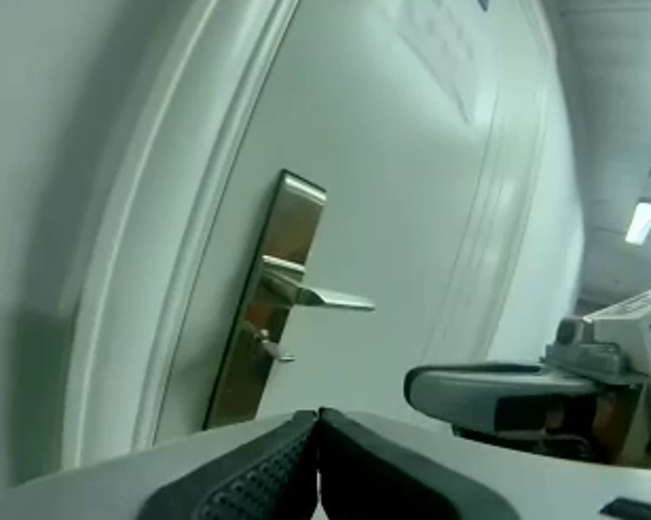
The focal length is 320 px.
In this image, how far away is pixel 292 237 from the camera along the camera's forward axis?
0.379 metres

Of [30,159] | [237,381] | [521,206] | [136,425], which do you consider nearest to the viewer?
[30,159]

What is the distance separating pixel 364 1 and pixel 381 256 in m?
0.389

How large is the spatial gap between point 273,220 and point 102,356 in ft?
0.733

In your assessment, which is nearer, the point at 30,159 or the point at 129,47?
the point at 30,159

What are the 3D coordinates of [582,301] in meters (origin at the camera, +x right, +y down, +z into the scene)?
(3.610, 0.584, 3.863)

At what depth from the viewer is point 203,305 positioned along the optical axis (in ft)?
1.074

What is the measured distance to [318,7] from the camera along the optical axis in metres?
0.332

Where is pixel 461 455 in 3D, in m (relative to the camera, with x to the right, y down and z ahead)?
(0.035, 0.050, 0.072)

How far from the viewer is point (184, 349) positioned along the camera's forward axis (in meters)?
0.322

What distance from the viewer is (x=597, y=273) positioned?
347.2 cm

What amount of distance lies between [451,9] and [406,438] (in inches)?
28.88

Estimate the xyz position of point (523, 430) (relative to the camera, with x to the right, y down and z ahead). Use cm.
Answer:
(10.5, 8.9, 14.4)

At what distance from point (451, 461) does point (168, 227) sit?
27.5 cm

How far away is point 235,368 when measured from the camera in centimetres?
36.3

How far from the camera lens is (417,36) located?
466mm

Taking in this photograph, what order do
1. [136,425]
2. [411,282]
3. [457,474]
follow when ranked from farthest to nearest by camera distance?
[411,282], [136,425], [457,474]

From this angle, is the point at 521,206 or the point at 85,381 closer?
the point at 85,381

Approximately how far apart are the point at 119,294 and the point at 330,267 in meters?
0.277

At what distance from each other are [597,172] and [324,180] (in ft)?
10.543

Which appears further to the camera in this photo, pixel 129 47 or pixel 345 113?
pixel 345 113

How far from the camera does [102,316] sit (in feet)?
0.770

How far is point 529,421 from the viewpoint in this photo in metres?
0.144
